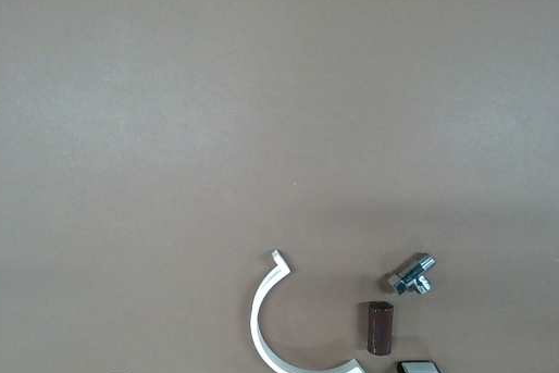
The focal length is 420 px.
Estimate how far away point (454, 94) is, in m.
0.48
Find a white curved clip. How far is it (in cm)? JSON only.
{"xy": [278, 364], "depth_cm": 52.6}
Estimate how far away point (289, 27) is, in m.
0.46
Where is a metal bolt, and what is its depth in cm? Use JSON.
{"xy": [412, 273], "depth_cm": 50.5}
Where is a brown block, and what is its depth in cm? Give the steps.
Pixel: (381, 330)
Edge pixels: (378, 355), (380, 301)
Apparent size = sqrt((380 - 378)^2 + (355 - 301)^2) = 54 px
Physical size: about 6.5 cm
Distance = focal length * physical size / apparent size = 420 * 6.5 / 54 = 50.6 cm
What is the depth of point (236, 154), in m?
0.49
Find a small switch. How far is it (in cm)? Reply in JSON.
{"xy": [419, 372], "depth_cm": 52.5}
